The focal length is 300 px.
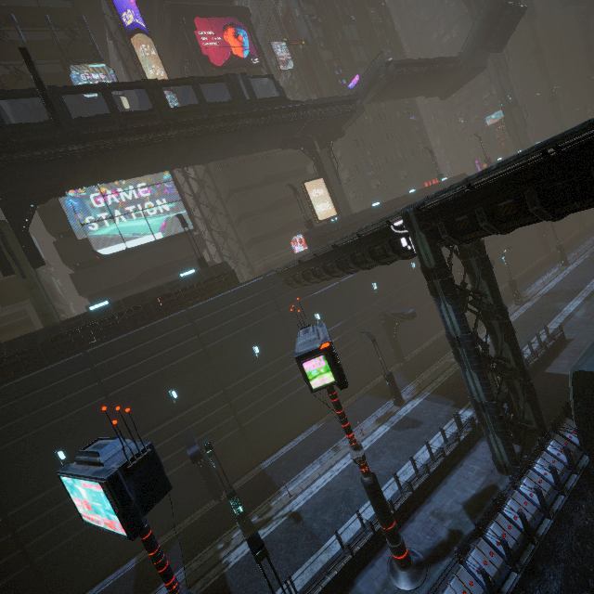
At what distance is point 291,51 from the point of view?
42062 millimetres

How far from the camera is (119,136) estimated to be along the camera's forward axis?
19.3 metres

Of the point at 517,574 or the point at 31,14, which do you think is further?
the point at 31,14

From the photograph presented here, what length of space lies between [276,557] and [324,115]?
3175 centimetres

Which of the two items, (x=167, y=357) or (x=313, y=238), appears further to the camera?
(x=313, y=238)

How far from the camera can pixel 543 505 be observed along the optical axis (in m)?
10.5

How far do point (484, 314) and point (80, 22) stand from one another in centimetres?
3988

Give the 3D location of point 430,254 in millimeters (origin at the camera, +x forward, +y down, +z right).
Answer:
(11492, -1634, 5154)

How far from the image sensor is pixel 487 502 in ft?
39.2

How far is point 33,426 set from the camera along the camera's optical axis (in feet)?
51.2

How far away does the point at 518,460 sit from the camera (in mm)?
12188

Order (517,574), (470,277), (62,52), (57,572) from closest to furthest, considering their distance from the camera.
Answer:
(517,574) → (470,277) → (57,572) → (62,52)

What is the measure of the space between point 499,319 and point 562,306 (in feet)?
58.1

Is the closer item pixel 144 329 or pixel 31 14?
pixel 144 329

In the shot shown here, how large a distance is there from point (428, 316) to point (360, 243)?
19.5 m

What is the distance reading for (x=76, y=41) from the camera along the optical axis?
1115 inches

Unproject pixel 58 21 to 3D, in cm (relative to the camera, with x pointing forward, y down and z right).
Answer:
(2786, -2581, -2233)

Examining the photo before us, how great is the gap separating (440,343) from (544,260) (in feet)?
76.2

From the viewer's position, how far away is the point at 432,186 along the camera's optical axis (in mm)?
32781

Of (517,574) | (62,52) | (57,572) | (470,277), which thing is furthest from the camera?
(62,52)

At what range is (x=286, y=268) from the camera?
832 inches

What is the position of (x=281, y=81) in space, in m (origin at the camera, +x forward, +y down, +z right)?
(46.31, -33.65, -2.39)

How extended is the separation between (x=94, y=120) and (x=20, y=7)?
67.9ft
